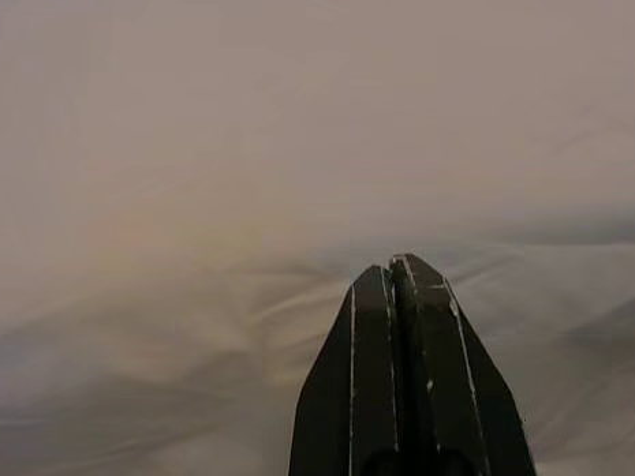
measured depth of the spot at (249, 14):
0.28 m
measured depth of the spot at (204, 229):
0.22 m
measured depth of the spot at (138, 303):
0.22 m
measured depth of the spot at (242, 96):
0.25 m
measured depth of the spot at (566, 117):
0.21 m
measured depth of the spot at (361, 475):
0.06 m
